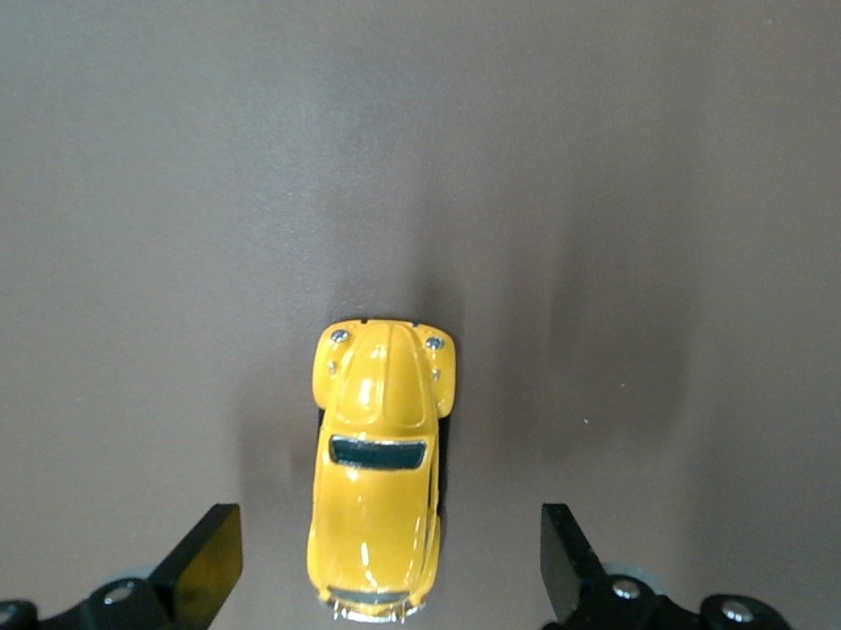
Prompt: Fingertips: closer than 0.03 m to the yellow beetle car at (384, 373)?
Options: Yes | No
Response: No

